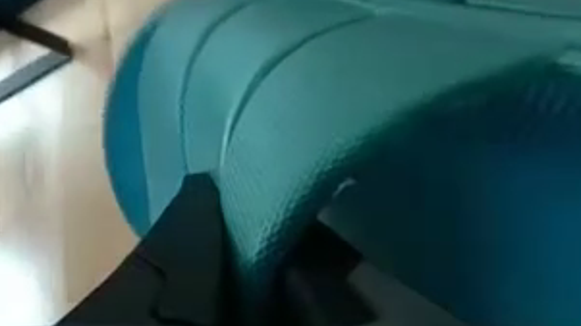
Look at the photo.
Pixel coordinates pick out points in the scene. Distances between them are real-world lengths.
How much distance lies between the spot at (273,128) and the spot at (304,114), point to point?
About 0.2 in

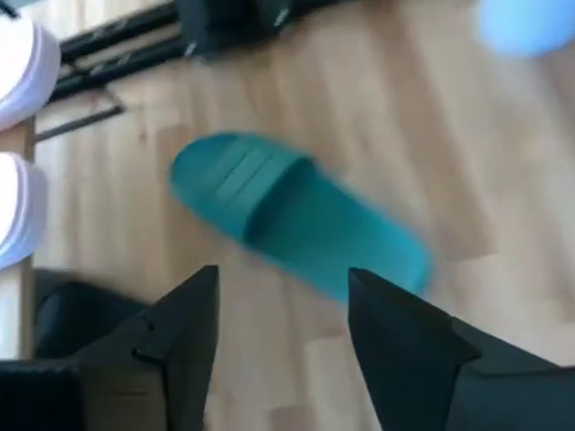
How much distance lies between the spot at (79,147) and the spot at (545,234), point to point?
About 19.6 in

